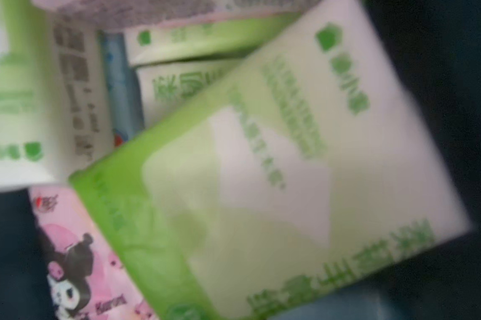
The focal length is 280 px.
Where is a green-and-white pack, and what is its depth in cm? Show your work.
Position in the image: (287, 186)
Edge pixels: (129, 273), (414, 104)
Span in the image = sqrt((414 - 129)^2 + (273 - 104)^2) = 331 px
Actual span ≈ 6.6 cm
Depth = focal length * actual span / span in the image = 280 * 6.6 / 331 = 5.6 cm
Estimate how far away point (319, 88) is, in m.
0.051
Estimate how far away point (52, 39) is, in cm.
6.8
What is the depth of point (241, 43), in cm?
7.7
